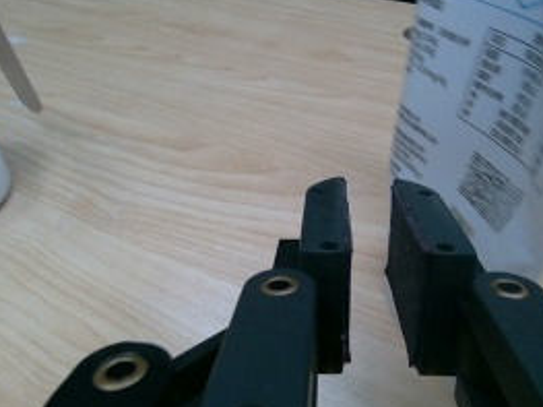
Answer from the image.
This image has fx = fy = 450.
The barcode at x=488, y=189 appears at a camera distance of 12.9 centimetres.
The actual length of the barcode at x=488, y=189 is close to 1.8 centimetres.
